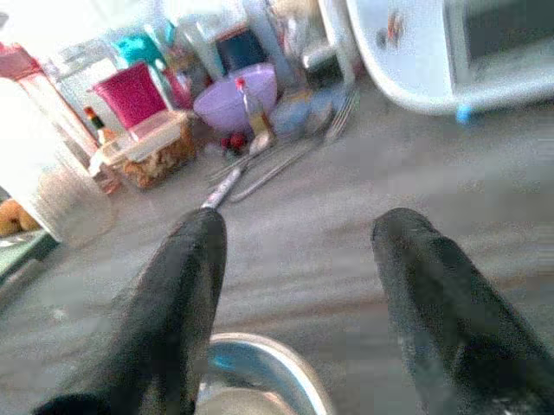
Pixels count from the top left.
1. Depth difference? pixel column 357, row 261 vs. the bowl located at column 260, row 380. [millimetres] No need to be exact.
Estimated 43 millimetres.
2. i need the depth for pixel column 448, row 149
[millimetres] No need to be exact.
Approximately 271 millimetres.
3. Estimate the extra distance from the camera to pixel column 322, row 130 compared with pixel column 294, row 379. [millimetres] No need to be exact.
Roughly 231 millimetres.
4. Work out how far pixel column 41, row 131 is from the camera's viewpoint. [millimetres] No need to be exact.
Roughly 387 millimetres.
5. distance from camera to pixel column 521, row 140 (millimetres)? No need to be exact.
243 millimetres.
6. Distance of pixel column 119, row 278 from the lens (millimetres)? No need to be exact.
324 millimetres, roughly.
